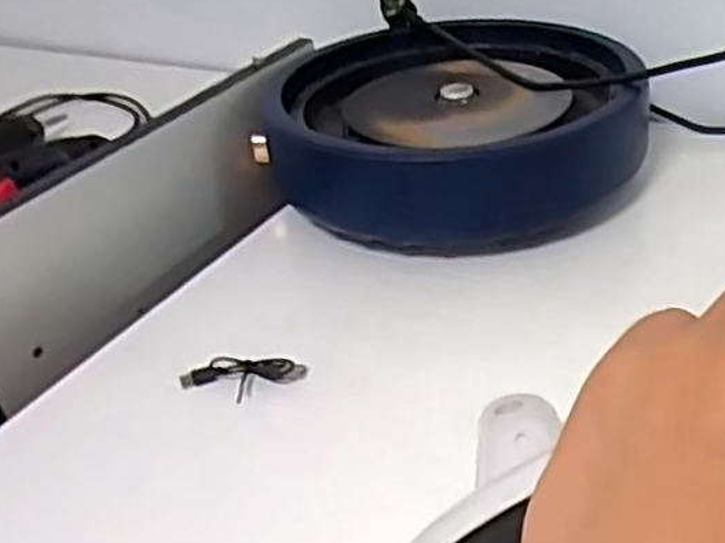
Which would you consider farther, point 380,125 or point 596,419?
point 380,125

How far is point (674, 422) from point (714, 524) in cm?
2.2

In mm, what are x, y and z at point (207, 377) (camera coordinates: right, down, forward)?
(-91, 65, 563)

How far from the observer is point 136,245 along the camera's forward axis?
0.722m

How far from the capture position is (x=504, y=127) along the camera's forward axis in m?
0.665

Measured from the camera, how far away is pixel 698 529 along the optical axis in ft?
0.510

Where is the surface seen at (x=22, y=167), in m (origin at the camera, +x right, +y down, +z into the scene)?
(-0.276, -0.086, 0.811)

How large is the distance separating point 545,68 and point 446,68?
0.094 m

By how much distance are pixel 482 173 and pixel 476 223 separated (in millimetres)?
35

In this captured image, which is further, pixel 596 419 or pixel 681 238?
pixel 681 238

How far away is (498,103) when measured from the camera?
691mm

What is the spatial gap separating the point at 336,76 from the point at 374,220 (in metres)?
0.197

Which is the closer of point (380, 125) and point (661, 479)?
point (661, 479)

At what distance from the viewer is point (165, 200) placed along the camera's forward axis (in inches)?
29.10

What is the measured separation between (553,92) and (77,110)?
520 millimetres

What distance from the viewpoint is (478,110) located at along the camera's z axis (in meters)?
0.688

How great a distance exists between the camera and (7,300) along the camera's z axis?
62.6 cm

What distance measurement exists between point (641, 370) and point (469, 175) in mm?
434

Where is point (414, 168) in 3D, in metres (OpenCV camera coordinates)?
(0.037, -0.071, 0.620)

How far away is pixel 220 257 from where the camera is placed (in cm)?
69.7

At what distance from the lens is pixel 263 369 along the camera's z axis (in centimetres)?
55.5
